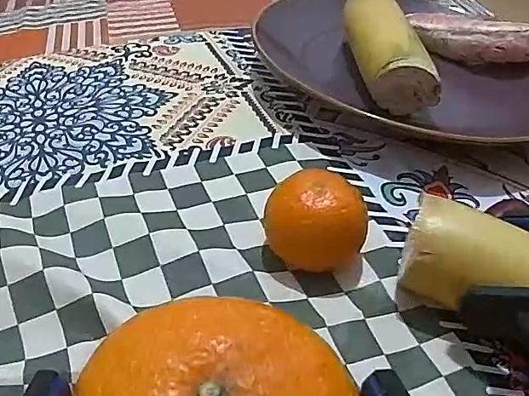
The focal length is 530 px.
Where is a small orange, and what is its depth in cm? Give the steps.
Pixel: (313, 213)
Endpoints: (263, 220), (367, 220)
Size in the image = 367 - 263 = 104 px
Real size ≈ 3.6 cm
Distance = focal length × real size / size in the image = 530 × 3.6 / 104 = 18.3 cm
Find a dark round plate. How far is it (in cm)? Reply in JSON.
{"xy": [489, 105], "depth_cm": 26.2}
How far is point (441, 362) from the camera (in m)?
0.159
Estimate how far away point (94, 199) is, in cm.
21.2
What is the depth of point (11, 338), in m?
0.165
